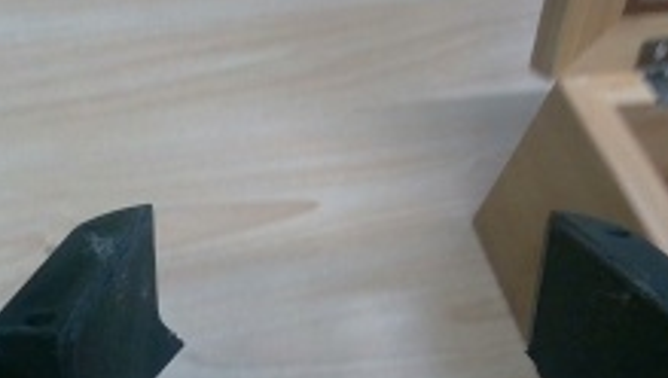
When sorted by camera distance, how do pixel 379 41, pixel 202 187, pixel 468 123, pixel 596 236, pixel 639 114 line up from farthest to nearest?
1. pixel 379 41
2. pixel 468 123
3. pixel 202 187
4. pixel 639 114
5. pixel 596 236

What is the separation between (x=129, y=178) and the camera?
9.50 inches

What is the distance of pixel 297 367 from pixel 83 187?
102 millimetres

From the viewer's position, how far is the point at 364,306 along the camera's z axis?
226 mm

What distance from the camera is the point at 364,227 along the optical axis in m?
0.245

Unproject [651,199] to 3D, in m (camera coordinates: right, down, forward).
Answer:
(0.080, 0.003, 0.174)

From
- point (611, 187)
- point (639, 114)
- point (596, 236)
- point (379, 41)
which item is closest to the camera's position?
point (596, 236)

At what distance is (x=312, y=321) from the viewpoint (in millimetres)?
219

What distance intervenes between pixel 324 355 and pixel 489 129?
126 mm

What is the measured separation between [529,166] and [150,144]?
13.7 cm

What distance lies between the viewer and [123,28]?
287 millimetres

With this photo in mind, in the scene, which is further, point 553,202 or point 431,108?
point 431,108

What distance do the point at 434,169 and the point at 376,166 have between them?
2.3 centimetres

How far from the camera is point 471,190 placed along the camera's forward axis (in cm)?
26.4

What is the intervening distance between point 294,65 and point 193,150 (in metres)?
0.064

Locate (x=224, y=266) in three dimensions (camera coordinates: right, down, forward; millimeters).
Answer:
(-38, 27, 226)

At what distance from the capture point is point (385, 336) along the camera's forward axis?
220 millimetres

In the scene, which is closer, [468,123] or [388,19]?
[468,123]

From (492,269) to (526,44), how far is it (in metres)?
0.129

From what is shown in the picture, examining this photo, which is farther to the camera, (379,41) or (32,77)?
(379,41)

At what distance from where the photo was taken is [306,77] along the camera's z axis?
0.286 m

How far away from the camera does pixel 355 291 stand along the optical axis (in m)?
0.229

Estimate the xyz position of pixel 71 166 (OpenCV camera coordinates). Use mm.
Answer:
(-97, -8, 240)
